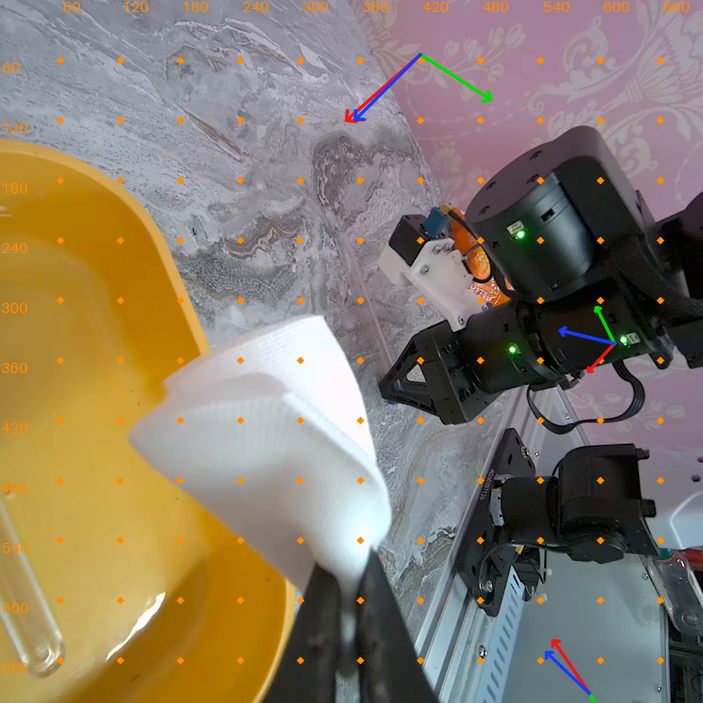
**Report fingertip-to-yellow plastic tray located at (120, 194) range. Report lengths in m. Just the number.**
0.178

